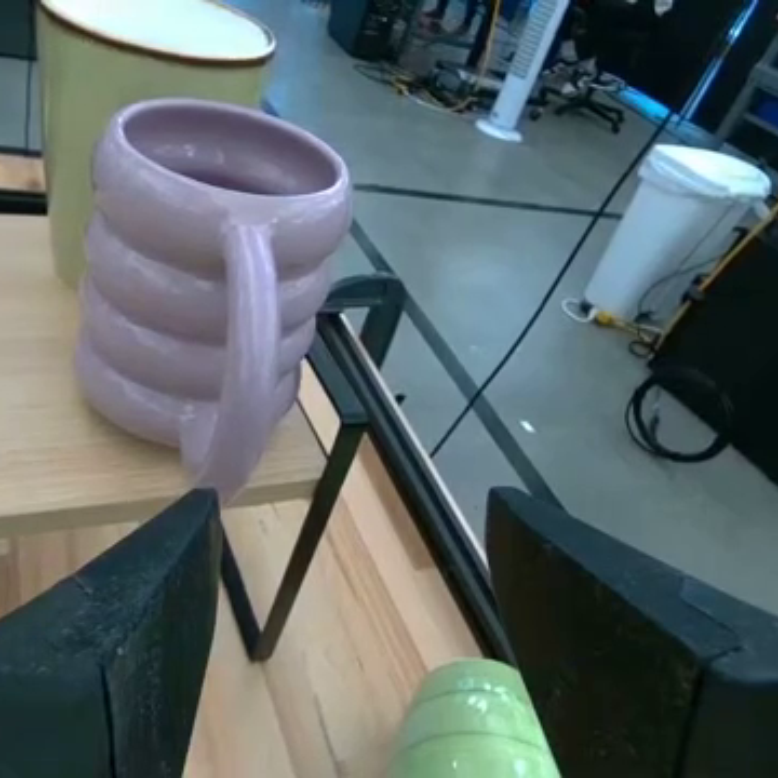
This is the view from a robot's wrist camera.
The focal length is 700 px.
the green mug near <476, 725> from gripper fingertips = 0.23 meters.
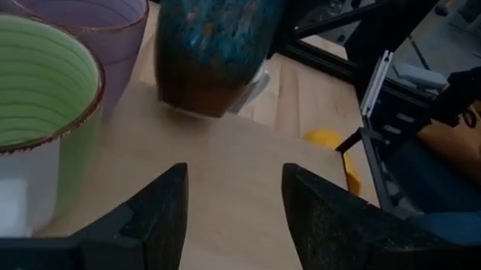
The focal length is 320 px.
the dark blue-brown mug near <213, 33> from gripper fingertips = 0.14 meters.
